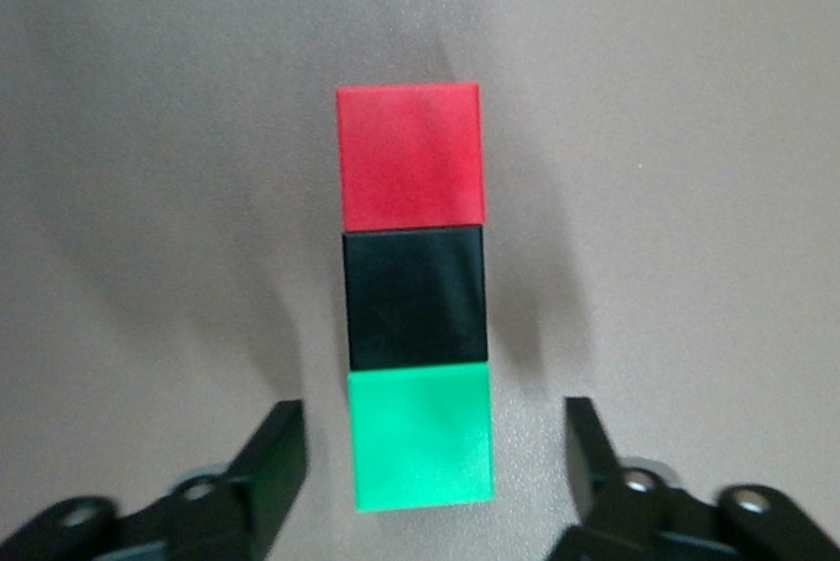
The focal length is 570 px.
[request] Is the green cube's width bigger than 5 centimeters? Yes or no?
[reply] no
